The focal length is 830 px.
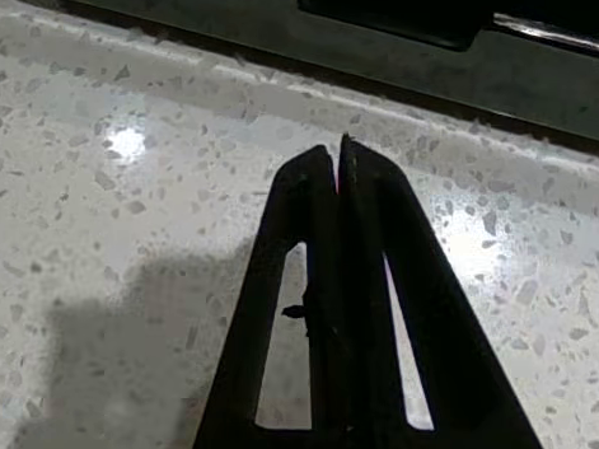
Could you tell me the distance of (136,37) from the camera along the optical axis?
244mm

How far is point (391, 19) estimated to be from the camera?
198mm

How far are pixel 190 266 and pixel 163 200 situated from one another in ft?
0.07

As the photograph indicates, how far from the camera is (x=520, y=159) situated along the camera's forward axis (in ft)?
0.77

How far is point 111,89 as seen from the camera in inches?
9.41

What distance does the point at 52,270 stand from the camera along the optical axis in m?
0.23

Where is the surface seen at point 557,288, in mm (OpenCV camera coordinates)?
(69, 17, 226)

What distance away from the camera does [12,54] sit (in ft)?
0.79

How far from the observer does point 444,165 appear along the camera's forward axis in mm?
234

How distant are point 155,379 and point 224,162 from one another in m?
0.06

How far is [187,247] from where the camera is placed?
227 mm

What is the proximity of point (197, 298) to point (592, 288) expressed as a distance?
106 millimetres

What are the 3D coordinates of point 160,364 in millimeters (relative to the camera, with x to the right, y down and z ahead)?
(-36, 36, 219)

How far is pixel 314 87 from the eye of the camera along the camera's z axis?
24.0 cm

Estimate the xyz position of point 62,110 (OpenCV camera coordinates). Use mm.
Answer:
(-68, -33, 237)

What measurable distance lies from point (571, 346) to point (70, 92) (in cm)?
15.6
